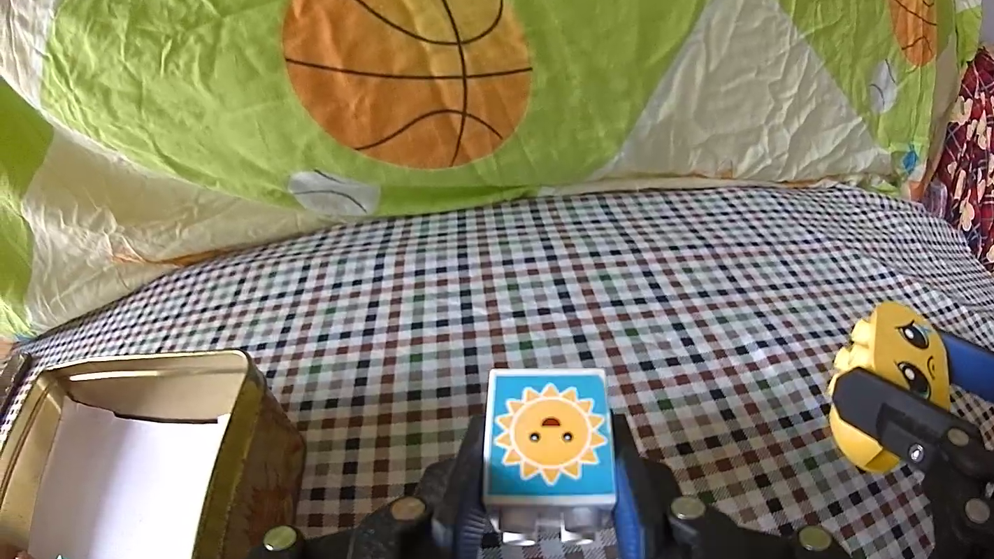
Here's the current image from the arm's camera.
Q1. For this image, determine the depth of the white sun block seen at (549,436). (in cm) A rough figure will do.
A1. 10 cm

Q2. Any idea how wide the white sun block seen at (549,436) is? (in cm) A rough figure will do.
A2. 3 cm

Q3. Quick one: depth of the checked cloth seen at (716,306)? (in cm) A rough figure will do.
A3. 24 cm

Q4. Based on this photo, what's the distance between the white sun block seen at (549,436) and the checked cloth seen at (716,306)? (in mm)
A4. 171 mm

